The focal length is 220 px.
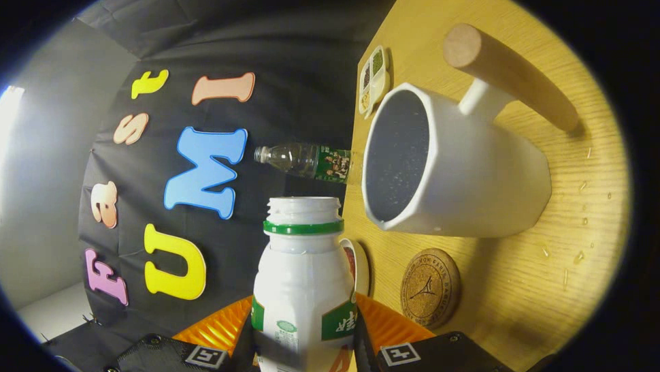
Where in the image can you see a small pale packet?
(373, 80)

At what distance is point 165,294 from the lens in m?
0.587

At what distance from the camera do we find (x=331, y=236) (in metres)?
0.100

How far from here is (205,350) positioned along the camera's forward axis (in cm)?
5.1

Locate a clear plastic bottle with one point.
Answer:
[305, 159]

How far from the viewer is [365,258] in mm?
351

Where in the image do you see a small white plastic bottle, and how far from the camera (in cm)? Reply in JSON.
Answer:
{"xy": [303, 306], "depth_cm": 8.4}

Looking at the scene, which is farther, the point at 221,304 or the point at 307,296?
the point at 221,304

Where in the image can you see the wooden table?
(546, 279)

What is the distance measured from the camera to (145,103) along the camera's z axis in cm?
66.3

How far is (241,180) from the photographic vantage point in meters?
0.691

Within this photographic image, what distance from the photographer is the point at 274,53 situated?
0.737 metres

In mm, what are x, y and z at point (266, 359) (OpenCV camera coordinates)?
(-33, 109, 83)

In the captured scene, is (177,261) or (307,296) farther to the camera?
(177,261)

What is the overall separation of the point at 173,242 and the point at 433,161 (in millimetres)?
844

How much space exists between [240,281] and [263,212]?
289 mm

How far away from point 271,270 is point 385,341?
6.6 centimetres

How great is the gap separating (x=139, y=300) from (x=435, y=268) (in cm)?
107.6

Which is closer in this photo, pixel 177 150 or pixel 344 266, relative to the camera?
pixel 344 266

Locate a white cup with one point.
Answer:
(465, 169)

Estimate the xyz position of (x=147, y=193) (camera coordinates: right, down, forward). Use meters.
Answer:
(-0.678, 0.015, 0.636)

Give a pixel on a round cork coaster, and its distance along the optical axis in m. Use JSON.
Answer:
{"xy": [430, 288], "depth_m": 0.173}

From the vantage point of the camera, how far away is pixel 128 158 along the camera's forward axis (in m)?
0.635
